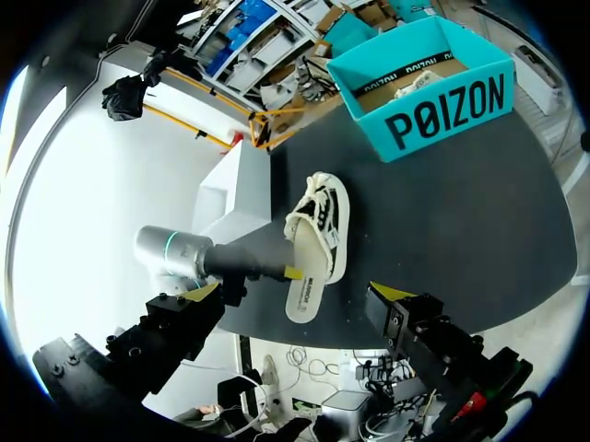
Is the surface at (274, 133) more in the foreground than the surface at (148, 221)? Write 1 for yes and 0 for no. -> 0
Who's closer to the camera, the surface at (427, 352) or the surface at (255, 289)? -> surface at (427, 352)
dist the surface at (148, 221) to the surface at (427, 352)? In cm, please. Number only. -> 183.9
